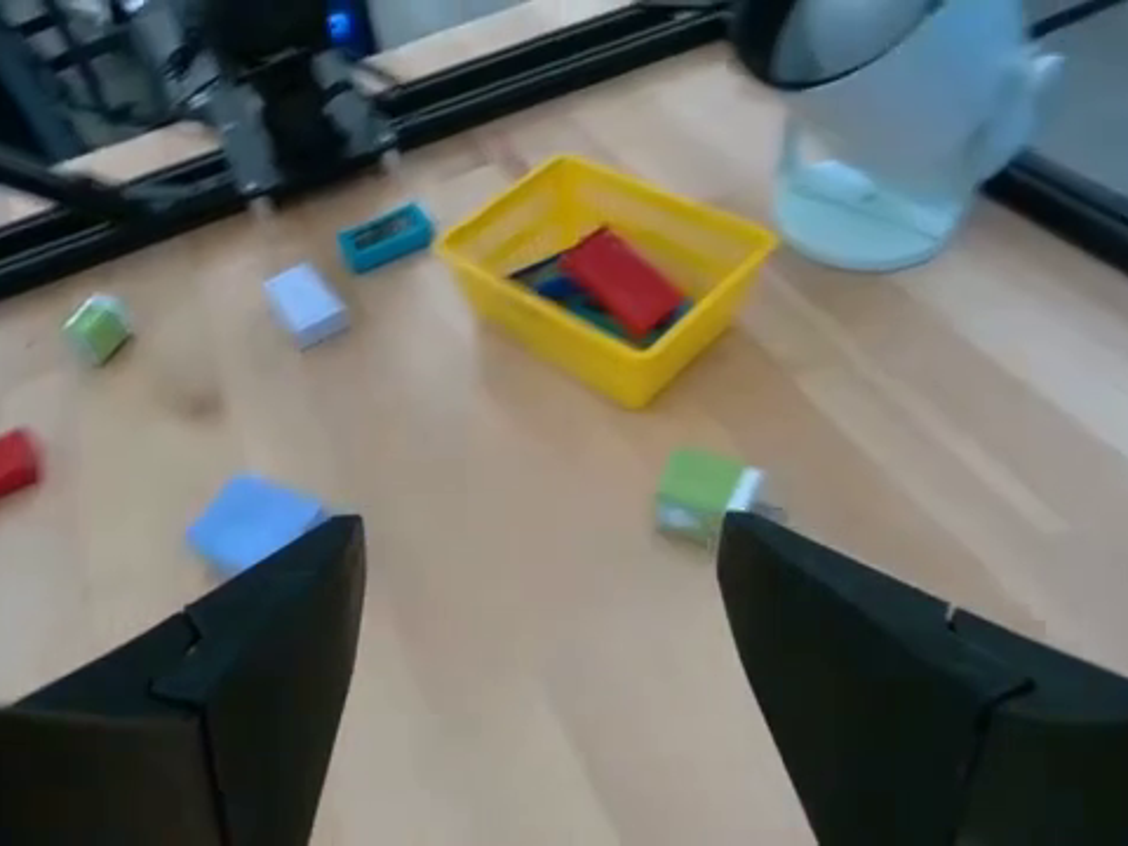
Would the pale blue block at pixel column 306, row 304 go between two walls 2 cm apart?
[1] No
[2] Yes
1
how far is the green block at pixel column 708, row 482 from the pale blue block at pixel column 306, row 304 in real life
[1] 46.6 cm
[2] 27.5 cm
2
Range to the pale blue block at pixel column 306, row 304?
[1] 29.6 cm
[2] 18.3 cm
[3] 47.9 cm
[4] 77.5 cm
3
